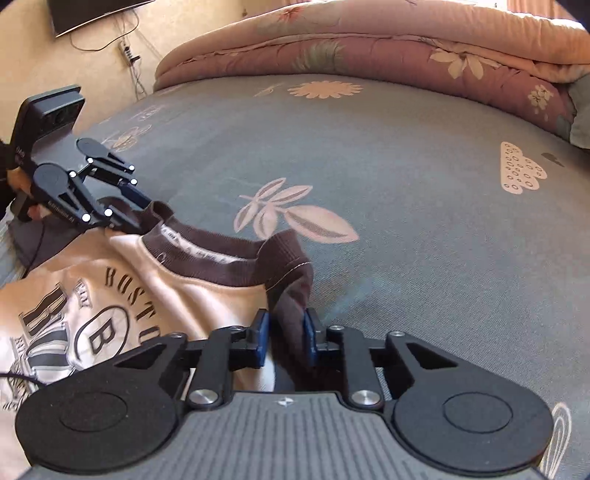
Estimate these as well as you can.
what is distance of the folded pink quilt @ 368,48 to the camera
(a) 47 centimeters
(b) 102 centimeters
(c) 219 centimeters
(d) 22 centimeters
a

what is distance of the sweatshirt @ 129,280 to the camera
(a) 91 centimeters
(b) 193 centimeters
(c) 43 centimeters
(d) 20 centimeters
d

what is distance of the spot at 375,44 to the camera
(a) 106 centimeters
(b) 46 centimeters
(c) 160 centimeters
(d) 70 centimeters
b

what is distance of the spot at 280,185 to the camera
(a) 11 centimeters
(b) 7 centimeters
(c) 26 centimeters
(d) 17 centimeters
c

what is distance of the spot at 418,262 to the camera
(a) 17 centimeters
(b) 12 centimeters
a

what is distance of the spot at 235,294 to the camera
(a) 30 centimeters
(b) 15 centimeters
b

